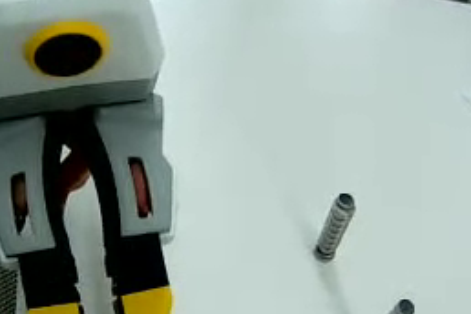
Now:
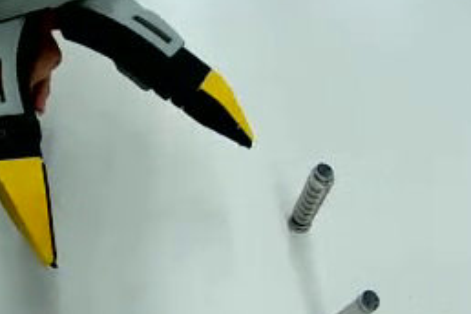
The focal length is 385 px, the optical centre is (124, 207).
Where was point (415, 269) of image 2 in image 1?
[433, 279]
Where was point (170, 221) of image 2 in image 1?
[203, 265]
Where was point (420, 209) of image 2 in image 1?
[429, 224]
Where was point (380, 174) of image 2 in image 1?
[388, 198]
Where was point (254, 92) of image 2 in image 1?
[262, 136]
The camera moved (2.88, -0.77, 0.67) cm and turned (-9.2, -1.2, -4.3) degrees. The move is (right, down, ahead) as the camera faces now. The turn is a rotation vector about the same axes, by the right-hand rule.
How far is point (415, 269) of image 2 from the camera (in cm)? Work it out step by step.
Same point in image 1: (433, 279)
Lens distortion: too large to triangulate
Depth ≈ 21.8 cm
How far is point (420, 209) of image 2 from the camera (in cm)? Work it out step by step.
Same point in image 1: (429, 224)
Lens distortion: too large to triangulate
Depth ≈ 24.3 cm
